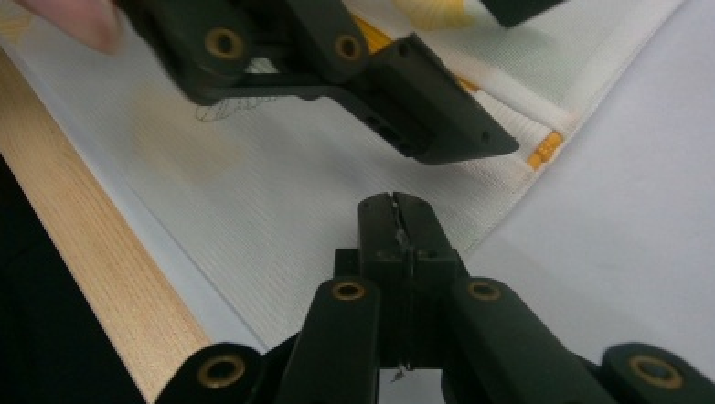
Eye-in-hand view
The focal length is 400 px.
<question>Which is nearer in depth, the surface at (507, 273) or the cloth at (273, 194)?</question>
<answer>The surface at (507, 273)</answer>
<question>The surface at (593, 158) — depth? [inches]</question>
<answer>4.4 in</answer>
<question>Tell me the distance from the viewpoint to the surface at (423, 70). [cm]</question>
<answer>9.2 cm</answer>
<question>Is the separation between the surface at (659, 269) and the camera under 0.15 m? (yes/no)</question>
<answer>Yes</answer>
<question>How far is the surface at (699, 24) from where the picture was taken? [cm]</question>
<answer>12.1 cm</answer>
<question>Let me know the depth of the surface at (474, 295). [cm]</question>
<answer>6.2 cm</answer>
